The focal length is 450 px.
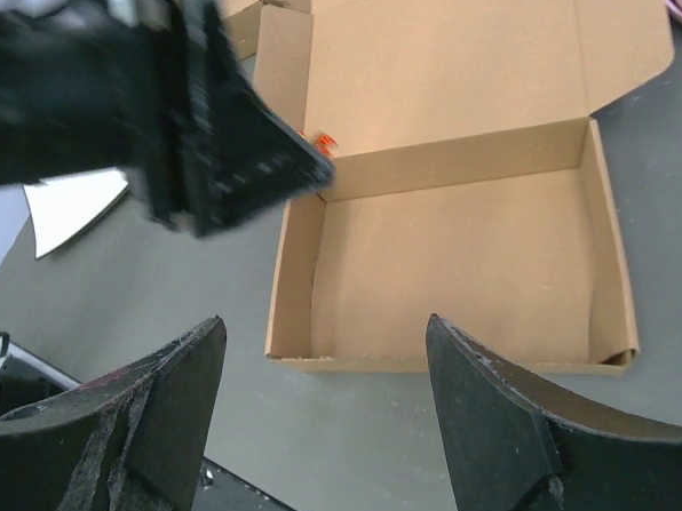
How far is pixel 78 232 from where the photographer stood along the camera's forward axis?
61.6cm

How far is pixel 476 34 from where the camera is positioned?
403 mm

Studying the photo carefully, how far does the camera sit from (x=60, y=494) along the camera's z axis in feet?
0.189

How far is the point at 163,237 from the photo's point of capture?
562 millimetres

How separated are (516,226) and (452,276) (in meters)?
0.070

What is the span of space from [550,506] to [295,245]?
36.8cm

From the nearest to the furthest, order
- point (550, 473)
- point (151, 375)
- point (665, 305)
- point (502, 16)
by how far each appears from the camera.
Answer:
point (550, 473) < point (151, 375) < point (665, 305) < point (502, 16)

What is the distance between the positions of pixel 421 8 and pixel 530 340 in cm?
32.5

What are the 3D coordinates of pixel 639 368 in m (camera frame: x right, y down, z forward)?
(0.214, 0.081, 0.318)

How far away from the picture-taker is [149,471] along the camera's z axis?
86mm

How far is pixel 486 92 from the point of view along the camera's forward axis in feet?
1.254

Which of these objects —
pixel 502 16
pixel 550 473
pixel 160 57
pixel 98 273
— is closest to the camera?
pixel 550 473

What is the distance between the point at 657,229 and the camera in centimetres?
35.0

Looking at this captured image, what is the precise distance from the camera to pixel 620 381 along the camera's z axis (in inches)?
12.56

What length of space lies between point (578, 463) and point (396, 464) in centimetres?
32.6

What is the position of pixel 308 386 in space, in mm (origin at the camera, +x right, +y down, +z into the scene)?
(-30, 121, 409)

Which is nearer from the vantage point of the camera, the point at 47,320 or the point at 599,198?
the point at 599,198

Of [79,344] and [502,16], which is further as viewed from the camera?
[79,344]

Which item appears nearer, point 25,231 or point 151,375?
point 151,375

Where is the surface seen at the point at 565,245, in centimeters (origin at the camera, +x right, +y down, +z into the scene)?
(18.7, -0.8, 37.2)

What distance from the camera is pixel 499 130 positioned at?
0.370m

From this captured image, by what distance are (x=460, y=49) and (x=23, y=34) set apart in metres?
0.350

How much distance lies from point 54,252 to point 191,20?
0.615m
